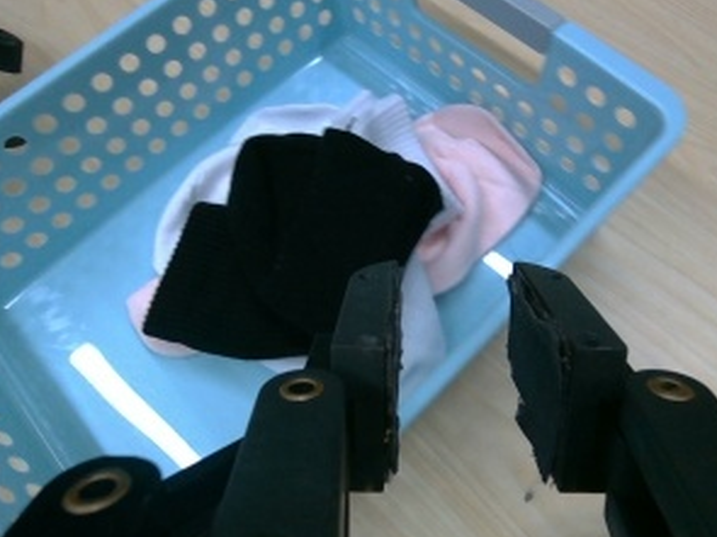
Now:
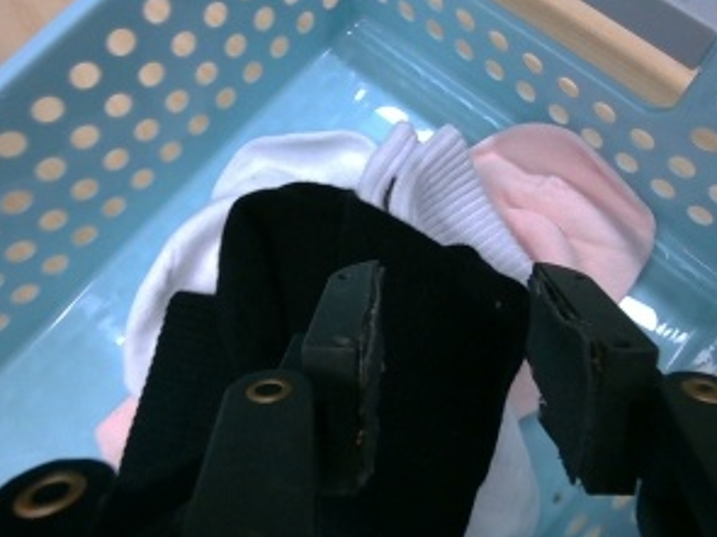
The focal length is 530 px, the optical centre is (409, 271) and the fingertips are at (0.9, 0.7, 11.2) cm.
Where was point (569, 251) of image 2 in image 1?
[478, 188]
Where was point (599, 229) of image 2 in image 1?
[499, 174]
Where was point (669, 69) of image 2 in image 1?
[531, 56]
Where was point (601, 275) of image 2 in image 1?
[502, 206]
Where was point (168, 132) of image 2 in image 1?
[202, 96]
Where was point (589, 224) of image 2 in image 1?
[493, 170]
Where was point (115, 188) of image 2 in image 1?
[160, 131]
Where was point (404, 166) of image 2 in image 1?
[362, 112]
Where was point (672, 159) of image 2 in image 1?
[543, 122]
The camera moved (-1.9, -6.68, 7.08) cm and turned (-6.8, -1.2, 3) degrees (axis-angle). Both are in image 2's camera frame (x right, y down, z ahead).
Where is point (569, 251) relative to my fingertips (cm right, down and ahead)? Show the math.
Same point in image 1: (478, 188)
Lens distortion: small
Corrected for the turn = (478, 188) rotated by (6.8, 1.2, -3) degrees = (485, 118)
Shift in y = 118 - 251 = -133 px
Pixels from centre = 118 - 271 = -153 px
Depth = (focal length × move down - pixels from centre × move ahead) / shift = (530 × (-6.68) - (-153) × 7.08) / (-133) = (-3540.4 - (-1083.24)) / (-133) = -2457.16 / (-133) = 18.5 cm
Right of the camera = (x - centre x) × depth / focal length = (569 - 409) × 18.5 / 530 = 5.6 cm
Down from the camera = (y - centre y) × depth / focal length = (251 - 271) × 18.5 / 530 = -0.7 cm
Offset = (right, down, depth) - fingertips = (5.6, -0.7, 18.5) - (0.9, 0.7, 11.2) = (4.7, -1.4, 7.3) cm
Between the fingers? no
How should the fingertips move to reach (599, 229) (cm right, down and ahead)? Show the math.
Same point in image 1: (499, 174)
Lens distortion: small
Corrected for the turn = (499, 174) rotated by (6.8, 1.2, -3) degrees = (506, 102)
Shift in y = 102 - 229 = -127 px
Pixels from centre = 102 - 271 = -169 px
Depth = (focal length × move down - pixels from centre × move ahead) / shift = (530 × (-6.68) - (-169) × 7.08) / (-127) = (-3540.4 - (-1196.52)) / (-127) = -2343.88 / (-127) = 18.5 cm
Right of the camera = (x - centre x) × depth / focal length = (599 - 409) × 18.5 / 530 = 6.6 cm
Down from the camera = (y - centre y) × depth / focal length = (229 - 271) × 18.5 / 530 = -1.5 cm
Offset = (right, down, depth) - fingertips = (6.6, -1.5, 18.5) - (0.9, 0.7, 11.2) = (5.7, -2.2, 7.3) cm
Between the fingers? no
